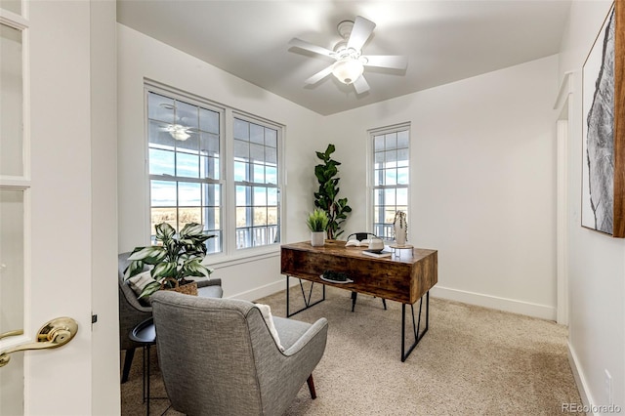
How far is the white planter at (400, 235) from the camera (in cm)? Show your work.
Opposite edges: (399, 227), (401, 246)
Physical size ≈ 18.4 cm
Size in pixels = √((401 − 399)² + (246 − 227)²) = 19 px
Focal length ≈ 260 px
Depth = focal length × physical size ÷ size in pixels = 260 × 18.4 ÷ 19 = 251.8 cm
